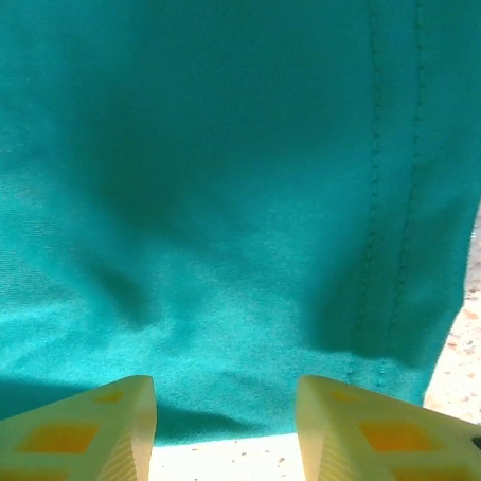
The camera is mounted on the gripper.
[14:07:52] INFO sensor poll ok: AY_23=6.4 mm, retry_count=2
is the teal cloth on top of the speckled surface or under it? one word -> on
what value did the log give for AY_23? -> 6.4 mm
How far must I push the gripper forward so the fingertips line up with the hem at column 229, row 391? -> 0.02 m.
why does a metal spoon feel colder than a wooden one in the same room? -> Metal conducts heat away from your hand faster than wood does.
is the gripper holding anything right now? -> No, its two fingers are open with nothing gripped between them.
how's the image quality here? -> a bit soft and grainy
